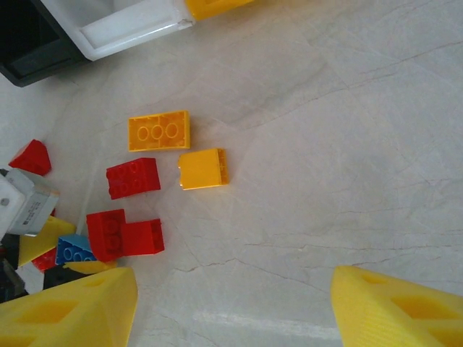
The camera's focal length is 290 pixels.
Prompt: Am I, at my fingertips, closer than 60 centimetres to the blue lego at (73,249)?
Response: Yes

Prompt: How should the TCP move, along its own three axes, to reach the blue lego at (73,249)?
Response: Left 16.8 centimetres / down 13.2 centimetres / forward 16.7 centimetres

